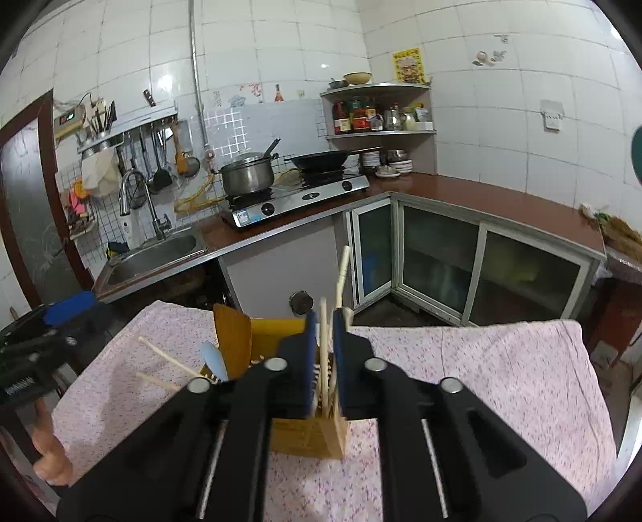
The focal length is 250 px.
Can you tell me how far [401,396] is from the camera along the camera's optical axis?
0.06 metres

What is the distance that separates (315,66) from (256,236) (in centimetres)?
131.6

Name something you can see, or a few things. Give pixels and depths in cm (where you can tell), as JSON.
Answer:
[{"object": "wooden spatula", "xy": [230, 341], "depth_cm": 22.4}, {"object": "light blue spoon", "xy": [214, 359], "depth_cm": 24.5}, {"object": "chopstick", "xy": [323, 341]}, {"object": "yellow slotted utensil holder", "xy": [305, 438], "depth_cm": 19.9}]

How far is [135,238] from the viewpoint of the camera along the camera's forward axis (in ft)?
3.45

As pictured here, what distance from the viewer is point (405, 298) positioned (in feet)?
4.70

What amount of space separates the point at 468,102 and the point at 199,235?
65.68 inches

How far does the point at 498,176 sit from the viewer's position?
1.15 metres

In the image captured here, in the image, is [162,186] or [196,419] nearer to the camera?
[196,419]

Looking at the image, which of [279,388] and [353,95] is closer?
[279,388]

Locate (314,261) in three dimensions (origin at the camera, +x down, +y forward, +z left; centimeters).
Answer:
(2.6, 120.9, 3.2)

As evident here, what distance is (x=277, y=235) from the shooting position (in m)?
1.05

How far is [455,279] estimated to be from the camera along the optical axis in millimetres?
1134

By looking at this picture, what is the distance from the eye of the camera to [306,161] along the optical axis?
1.20m

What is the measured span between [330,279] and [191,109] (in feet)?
4.04

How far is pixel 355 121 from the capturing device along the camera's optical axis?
1443 mm

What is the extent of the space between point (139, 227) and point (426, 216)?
5.008 feet

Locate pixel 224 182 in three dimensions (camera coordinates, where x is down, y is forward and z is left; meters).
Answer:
(-0.330, 1.023, 0.431)

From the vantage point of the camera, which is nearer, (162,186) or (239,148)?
(162,186)
